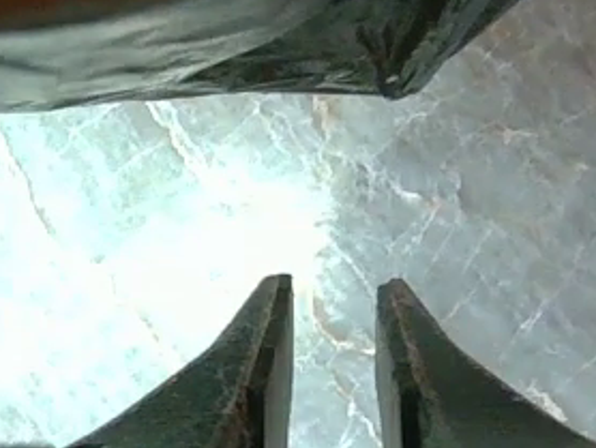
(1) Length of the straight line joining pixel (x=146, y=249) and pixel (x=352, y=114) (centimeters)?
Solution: 5.9 cm
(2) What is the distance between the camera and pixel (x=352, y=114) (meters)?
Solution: 0.191 m
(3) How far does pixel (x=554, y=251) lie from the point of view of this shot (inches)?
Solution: 7.5 in
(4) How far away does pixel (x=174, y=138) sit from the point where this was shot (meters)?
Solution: 0.198 m
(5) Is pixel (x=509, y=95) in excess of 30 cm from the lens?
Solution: no
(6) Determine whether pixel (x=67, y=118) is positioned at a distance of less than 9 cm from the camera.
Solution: no
